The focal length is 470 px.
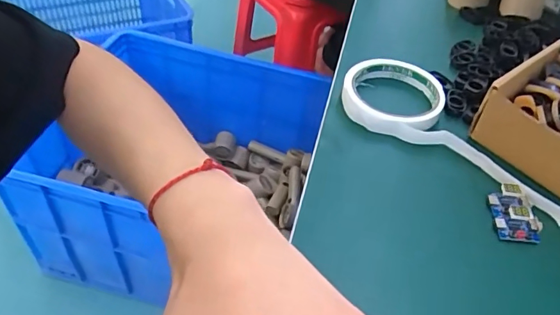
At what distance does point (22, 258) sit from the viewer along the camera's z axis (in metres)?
0.989

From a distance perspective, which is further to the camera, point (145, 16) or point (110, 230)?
point (145, 16)

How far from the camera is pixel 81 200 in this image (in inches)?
31.90

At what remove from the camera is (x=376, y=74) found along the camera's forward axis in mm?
449

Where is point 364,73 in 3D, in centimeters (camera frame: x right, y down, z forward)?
(8.2, -8.1, 43.9)

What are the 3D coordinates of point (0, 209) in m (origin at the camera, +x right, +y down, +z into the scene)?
(-0.548, 0.100, 0.976)

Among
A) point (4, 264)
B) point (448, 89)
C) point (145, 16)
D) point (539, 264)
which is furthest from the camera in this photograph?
point (145, 16)

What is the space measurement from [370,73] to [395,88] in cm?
2.9

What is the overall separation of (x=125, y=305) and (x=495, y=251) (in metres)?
0.855

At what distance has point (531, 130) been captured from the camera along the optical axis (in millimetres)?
342

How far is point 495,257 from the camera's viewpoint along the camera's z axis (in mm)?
320

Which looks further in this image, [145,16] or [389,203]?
[145,16]

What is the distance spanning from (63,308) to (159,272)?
25.5cm

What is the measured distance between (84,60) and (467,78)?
33.8 centimetres

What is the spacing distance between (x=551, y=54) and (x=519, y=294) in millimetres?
233

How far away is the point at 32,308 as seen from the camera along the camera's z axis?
3.180 feet

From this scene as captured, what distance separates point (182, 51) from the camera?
112.3 cm

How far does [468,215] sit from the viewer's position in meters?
0.339

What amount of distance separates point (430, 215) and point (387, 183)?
43mm

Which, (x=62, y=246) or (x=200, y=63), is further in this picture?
(x=200, y=63)

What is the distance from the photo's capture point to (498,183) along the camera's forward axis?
35.8 cm

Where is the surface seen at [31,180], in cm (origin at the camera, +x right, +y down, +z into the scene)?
(-40.3, 3.5, 79.9)

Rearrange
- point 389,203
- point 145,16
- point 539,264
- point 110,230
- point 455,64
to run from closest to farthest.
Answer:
1. point 539,264
2. point 389,203
3. point 455,64
4. point 110,230
5. point 145,16
